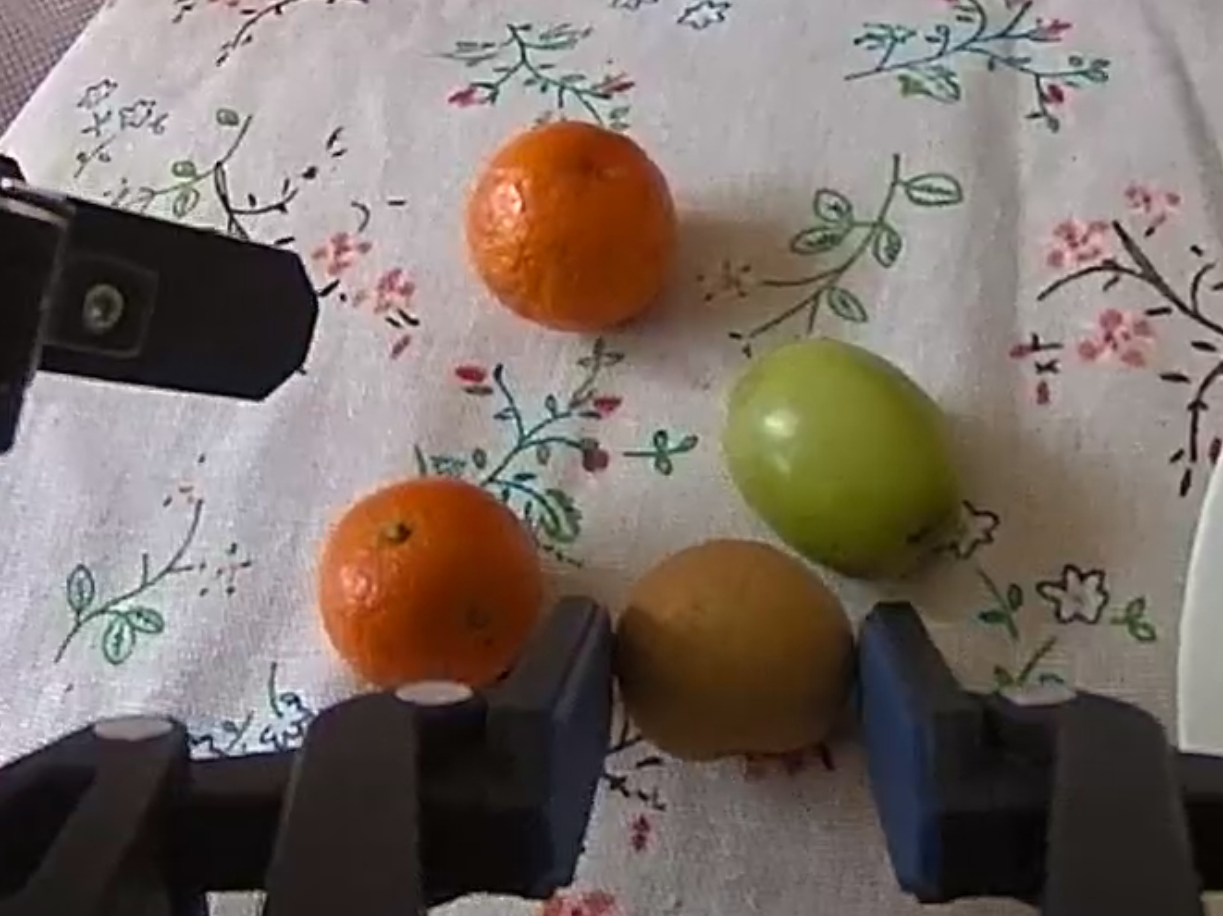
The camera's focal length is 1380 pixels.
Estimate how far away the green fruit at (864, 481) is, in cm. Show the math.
Physical size ~ 3.5 cm
Edge pixels: (747, 364), (933, 549)
Size in the image = sqrt((933 - 747)**2 + (549 - 364)**2) = 262 px
Depth = focal length * physical size / size in the image = 1380 * 3.5 / 262 = 18.4 cm
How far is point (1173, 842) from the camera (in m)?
0.076
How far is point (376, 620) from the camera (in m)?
0.169
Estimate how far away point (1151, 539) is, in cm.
18.1
